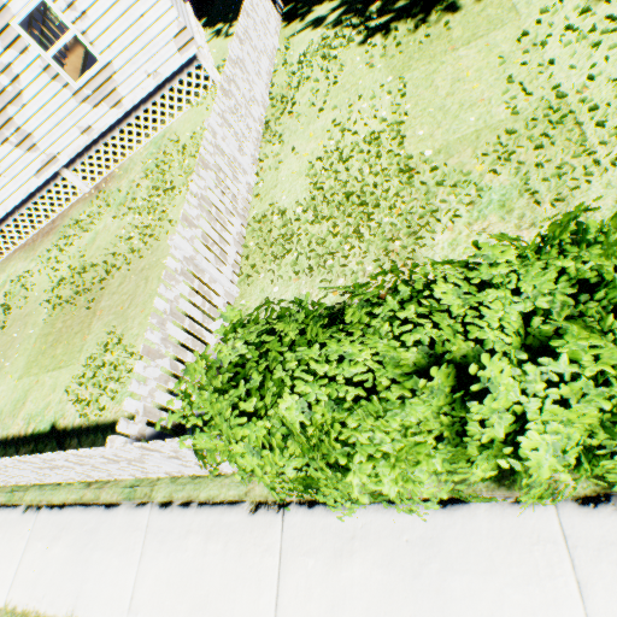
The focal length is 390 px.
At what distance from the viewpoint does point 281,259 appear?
5.57 metres

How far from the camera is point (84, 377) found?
256 inches

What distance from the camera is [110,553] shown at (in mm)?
4242

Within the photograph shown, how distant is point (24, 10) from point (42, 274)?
19.0 ft

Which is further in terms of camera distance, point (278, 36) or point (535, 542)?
point (278, 36)

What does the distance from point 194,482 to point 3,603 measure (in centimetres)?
316

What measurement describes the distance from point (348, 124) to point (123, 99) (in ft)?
22.8

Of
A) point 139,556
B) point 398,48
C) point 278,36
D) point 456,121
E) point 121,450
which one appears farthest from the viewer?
point 278,36

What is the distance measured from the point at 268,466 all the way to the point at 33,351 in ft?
26.9

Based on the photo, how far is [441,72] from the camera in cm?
606

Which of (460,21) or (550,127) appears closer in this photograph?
(550,127)

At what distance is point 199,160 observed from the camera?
18.3ft

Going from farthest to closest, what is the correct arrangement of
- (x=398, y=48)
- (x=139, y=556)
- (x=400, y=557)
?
(x=398, y=48), (x=139, y=556), (x=400, y=557)

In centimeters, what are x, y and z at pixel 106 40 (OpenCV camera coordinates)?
(-475, -627, 925)

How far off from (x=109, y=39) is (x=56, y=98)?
2.00 m

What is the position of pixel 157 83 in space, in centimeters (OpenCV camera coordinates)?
(-387, -571, 1002)

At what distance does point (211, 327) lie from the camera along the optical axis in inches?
194

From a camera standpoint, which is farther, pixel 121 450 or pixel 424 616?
pixel 121 450

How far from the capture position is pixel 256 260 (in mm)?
5885

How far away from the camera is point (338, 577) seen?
3.05 meters

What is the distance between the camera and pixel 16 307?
375 inches

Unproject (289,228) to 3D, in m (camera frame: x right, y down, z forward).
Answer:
(-0.29, -1.20, 5.88)

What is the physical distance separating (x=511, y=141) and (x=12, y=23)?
1058 centimetres
